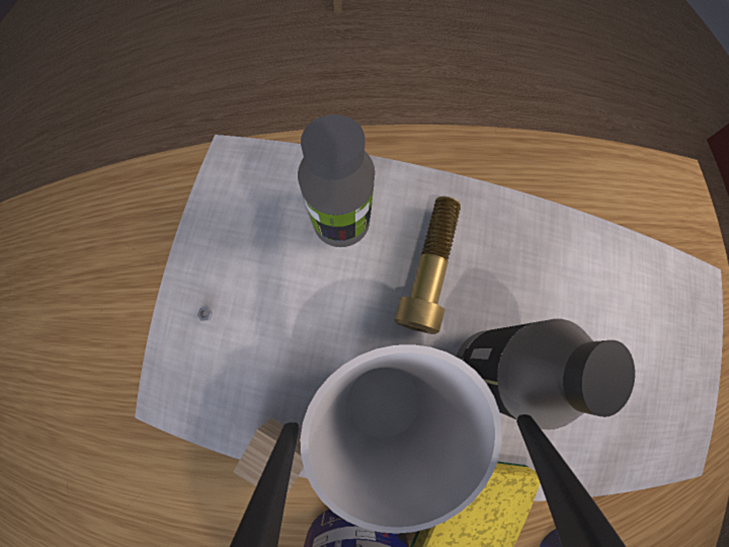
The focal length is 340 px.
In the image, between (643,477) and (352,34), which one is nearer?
(643,477)

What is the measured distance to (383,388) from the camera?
8.65 inches

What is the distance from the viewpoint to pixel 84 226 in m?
0.245

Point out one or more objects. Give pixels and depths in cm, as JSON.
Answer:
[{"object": "cup", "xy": [401, 439], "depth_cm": 20.2}, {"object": "bolt", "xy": [430, 270], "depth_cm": 21.6}, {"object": "sponge", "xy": [488, 513], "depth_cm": 17.9}, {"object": "cube", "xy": [261, 453], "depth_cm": 17.9}, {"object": "bottle", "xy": [551, 371], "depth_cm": 12.1}, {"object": "nut", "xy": [201, 312], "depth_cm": 22.9}]

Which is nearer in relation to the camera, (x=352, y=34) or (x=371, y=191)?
(x=371, y=191)

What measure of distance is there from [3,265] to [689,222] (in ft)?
2.638

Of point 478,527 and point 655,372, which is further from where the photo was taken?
point 655,372

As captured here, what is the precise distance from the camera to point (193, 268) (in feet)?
0.781

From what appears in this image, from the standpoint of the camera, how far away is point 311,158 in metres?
0.145

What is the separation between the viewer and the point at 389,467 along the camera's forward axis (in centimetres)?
16.5

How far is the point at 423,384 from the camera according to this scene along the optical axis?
0.648 feet

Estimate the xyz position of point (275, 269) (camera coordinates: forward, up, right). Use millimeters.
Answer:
(240, 3, -64)

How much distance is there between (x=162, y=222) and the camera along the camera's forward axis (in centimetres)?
24.6

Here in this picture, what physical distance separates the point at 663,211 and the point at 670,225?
0.018 meters

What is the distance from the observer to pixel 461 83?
3.751 feet

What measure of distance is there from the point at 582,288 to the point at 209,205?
1.033 ft

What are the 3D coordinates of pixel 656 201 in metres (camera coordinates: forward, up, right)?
(0.266, 0.079, 0.318)
